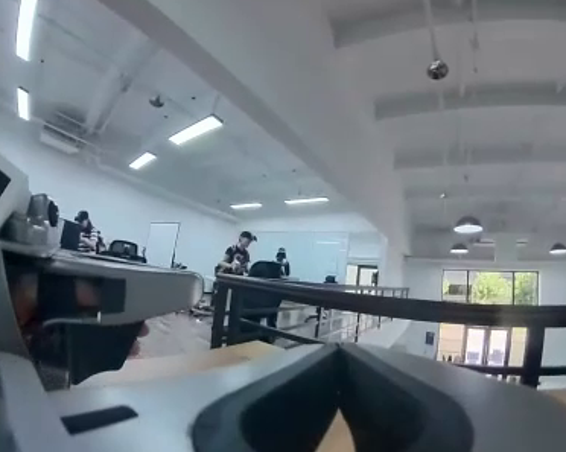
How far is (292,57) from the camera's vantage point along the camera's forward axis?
1.705m

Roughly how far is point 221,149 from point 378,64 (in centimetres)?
371.5

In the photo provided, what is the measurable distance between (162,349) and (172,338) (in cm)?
42.3

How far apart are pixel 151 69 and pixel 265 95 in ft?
8.980

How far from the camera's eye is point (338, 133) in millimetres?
2413

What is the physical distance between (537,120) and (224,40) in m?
4.262

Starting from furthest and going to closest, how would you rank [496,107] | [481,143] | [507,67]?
1. [481,143]
2. [496,107]
3. [507,67]

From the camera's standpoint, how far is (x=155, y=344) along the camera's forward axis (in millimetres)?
2482

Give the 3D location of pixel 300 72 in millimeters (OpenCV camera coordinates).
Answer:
(98, -1341, 1807)

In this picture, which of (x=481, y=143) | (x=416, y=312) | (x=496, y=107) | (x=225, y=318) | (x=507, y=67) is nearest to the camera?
(x=416, y=312)

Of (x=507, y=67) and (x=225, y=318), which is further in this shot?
(x=507, y=67)

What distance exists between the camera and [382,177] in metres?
3.753

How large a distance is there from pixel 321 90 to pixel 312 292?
6.584 feet

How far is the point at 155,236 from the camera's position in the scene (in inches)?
187.54

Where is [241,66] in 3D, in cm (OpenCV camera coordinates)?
(-30.9, -101.6, 134.0)

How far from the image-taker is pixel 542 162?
2363mm

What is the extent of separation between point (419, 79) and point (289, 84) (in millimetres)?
2049

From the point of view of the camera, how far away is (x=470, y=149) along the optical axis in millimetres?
3249

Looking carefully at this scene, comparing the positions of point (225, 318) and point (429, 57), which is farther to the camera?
point (429, 57)

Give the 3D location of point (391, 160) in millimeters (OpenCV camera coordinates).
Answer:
(2156, -1364, 4193)

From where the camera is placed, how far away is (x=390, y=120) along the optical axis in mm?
3300

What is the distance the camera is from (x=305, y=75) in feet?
6.116
